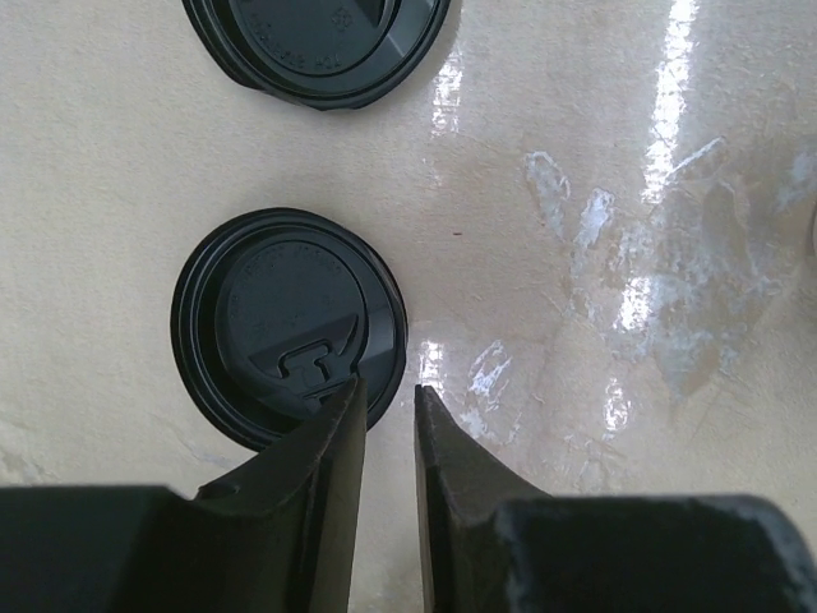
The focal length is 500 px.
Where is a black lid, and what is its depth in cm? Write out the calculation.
Pixel: (287, 305)
Edge pixels: (174, 346), (402, 302)
Apparent size = sqrt((402 - 174)**2 + (346 - 302)**2) = 232 px
Actual size ~ 9.1 cm
Distance from the camera = focal length * actual size / apparent size = 500 * 9.1 / 232 = 19.6 cm
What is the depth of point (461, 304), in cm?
19.9
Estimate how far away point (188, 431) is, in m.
0.230
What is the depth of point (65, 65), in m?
0.188
